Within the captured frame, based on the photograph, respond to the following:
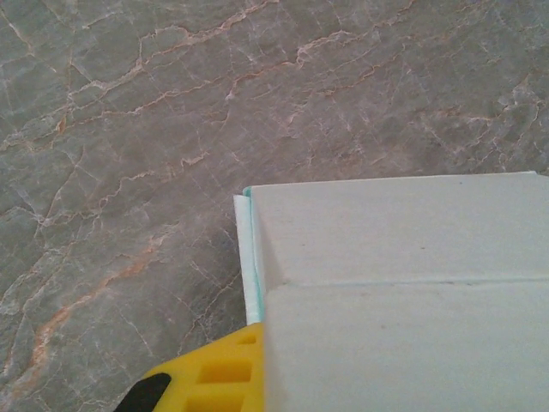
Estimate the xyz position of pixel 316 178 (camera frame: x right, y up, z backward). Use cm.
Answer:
(2.7, 1.6, -19.7)

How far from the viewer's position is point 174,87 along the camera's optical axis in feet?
0.64

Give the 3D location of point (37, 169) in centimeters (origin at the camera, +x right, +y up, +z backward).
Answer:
(-12.7, 2.0, -18.3)

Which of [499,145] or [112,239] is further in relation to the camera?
[499,145]

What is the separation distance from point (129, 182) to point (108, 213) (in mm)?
20

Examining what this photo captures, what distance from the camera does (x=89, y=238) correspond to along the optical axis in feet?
0.60

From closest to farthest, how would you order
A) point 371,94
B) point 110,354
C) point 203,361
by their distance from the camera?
point 203,361 < point 110,354 < point 371,94

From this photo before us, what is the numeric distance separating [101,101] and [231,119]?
7.4cm

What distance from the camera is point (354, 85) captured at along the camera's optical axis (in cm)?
20.5

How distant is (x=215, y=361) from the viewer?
0.07m

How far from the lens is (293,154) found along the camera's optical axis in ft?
0.65

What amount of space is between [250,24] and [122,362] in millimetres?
205

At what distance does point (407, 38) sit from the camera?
21.2 centimetres

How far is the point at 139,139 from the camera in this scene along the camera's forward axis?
190 millimetres

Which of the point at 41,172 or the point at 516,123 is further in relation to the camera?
the point at 516,123

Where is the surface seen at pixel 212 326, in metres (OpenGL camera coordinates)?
(-0.032, -0.065, -0.183)

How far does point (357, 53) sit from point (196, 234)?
0.482 ft

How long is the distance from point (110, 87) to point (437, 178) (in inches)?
7.76

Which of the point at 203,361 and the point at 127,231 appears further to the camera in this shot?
the point at 127,231

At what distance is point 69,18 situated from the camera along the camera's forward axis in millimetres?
193

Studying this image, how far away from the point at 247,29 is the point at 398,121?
0.352ft

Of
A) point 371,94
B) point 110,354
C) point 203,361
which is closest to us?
point 203,361

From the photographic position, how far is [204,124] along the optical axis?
0.636ft
